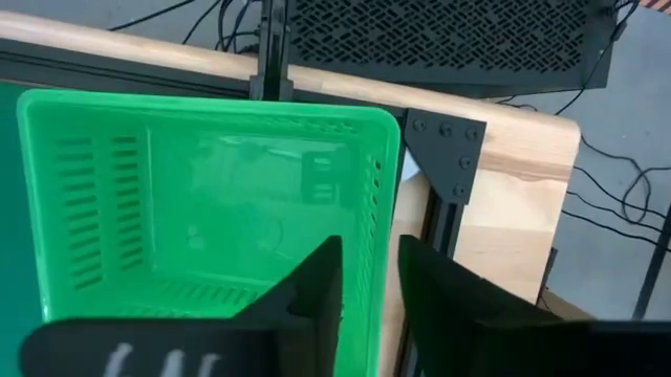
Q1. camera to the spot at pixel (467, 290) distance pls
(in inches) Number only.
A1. 2.7

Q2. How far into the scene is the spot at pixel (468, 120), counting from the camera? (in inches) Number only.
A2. 9.4

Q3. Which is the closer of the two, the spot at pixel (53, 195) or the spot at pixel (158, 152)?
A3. spot at pixel (53, 195)

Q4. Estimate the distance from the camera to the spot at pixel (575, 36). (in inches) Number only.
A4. 21.8

